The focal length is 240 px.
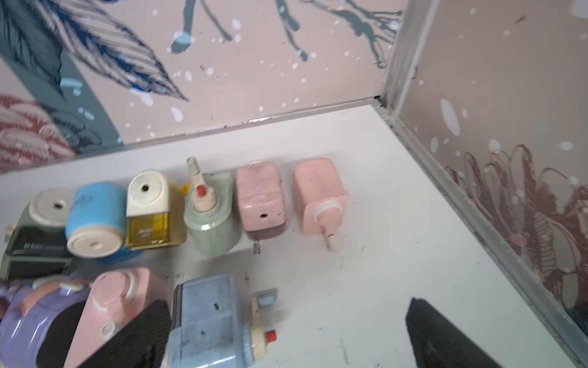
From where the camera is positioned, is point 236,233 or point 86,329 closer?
point 86,329

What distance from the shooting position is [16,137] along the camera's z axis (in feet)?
1.341

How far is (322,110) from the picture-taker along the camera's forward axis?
1.700 feet

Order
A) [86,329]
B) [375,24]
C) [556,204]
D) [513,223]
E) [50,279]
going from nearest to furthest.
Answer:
[86,329]
[50,279]
[556,204]
[513,223]
[375,24]

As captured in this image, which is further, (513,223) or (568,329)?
(513,223)

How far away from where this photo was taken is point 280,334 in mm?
272

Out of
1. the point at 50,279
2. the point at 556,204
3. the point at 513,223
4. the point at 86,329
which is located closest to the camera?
the point at 86,329

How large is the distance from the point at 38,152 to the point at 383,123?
65.3 cm

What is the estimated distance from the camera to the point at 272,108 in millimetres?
512

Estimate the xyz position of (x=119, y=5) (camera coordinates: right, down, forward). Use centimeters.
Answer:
(-24.9, -23.7, 33.2)

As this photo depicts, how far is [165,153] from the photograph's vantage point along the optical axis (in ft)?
1.419

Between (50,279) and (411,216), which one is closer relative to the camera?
(50,279)

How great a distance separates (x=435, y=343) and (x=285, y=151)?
0.373 meters

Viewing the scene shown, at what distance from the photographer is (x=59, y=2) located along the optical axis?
12.28 inches

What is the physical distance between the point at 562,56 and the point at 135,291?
49.8 cm

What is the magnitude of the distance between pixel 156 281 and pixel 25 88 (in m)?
0.385

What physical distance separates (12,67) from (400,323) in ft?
2.037

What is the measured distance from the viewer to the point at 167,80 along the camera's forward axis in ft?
1.375

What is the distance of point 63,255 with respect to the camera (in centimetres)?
27.3

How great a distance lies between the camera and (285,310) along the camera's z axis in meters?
0.285

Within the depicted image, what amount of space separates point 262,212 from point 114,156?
0.330m

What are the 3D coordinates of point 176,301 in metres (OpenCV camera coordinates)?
(-0.114, 0.105, 0.237)

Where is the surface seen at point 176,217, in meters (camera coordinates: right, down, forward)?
(-0.147, 0.038, 0.304)
